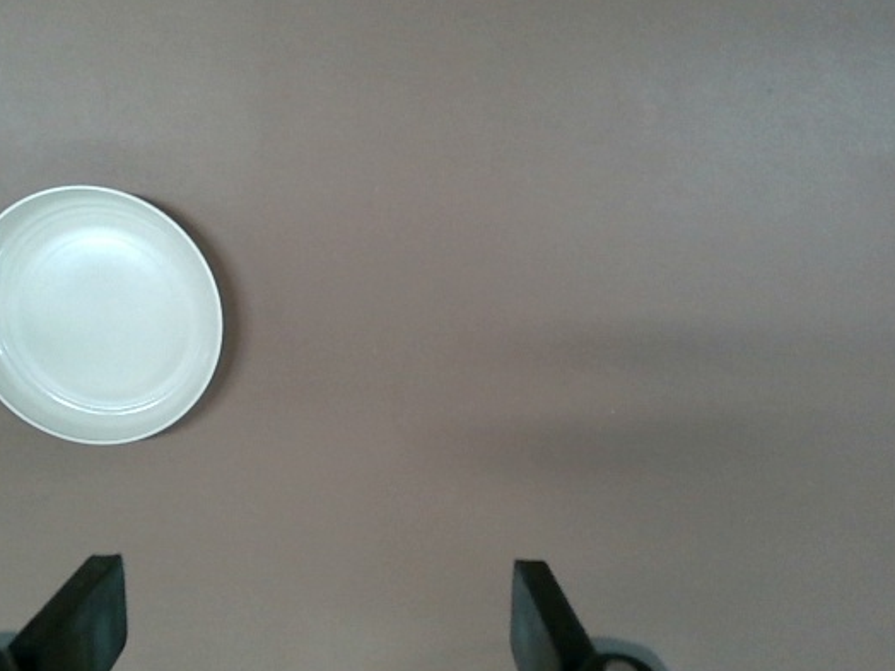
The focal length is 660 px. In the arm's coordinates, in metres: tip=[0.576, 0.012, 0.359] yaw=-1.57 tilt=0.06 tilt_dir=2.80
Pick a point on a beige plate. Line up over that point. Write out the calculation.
Beige plate: at (93, 313)
Going straight down, the gripper lands at: (358, 331)
Error right in the picture ≈ -0.208 m
Error up in the picture ≈ 0.017 m
Picture right, in the arm's axes = (cos(yaw), sin(yaw)) = (cos(-1.57), sin(-1.57)) = (0.001, -1.000)
Picture up, in the arm's axes = (-sin(yaw), cos(yaw)) = (1.000, 0.001)
Move = error right * picture right + error up * picture up = -0.208 * (0.001, -1.000) + 0.017 * (1.000, 0.001) = (0.017, 0.208) m
Goal = tip + move = (0.576, 0.012) + (0.017, 0.208) = (0.593, 0.220) m
Length of the move = sqrt(0.017^2 + 0.208^2) = 0.209 m
Lined up before moving (within 0.02 m)? 0.209 >= 0.02, so no
